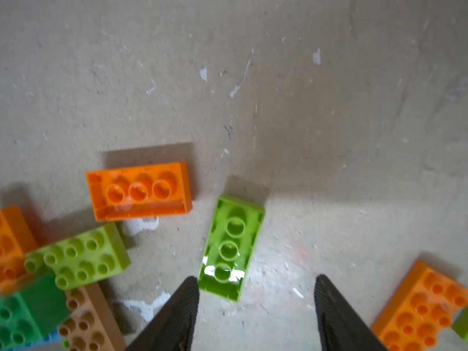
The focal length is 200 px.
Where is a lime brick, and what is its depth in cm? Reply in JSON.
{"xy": [89, 257], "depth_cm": 13.1}
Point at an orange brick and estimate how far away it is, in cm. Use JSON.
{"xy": [428, 296], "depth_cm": 13.0}
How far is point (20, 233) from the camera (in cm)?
13.6
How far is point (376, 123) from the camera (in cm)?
12.5
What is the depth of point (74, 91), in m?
0.134
